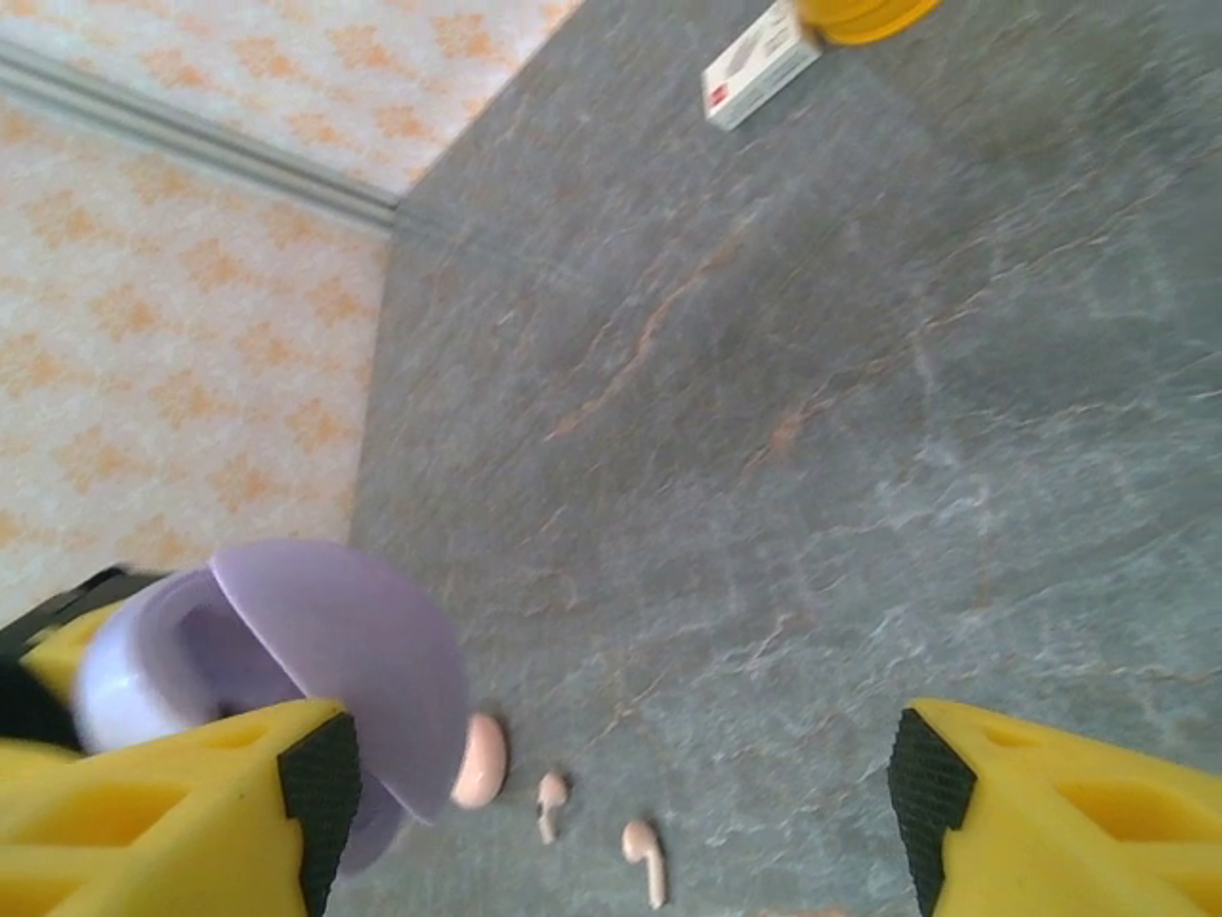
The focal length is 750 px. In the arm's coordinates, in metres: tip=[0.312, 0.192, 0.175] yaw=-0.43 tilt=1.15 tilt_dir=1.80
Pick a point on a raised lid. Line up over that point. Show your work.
Raised lid: at (354, 660)
Spot straight below the gripper: (1150, 728)
Gap right in the image: about -0.025 m
Gap up in the image: about 0.009 m
Image right, in the arm's axes = (cos(yaw), sin(yaw)) = (cos(-0.43), sin(-0.43)) = (0.909, -0.417)
Image up, in the arm's axes = (-sin(yaw), cos(yaw)) = (0.417, 0.909)
Move = gap right * image right + gap up * image up = -0.025 * (0.909, -0.417) + 0.009 * (0.417, 0.909) = (-0.019, 0.019) m
Goal = tip + move = (0.312, 0.192) + (-0.019, 0.019) = (0.293, 0.211) m
Length of the move = sqrt((-0.019)^2 + 0.019^2) = 0.027 m
Lined up to begin with (within 0.02 m)? 0.027 >= 0.02, so no
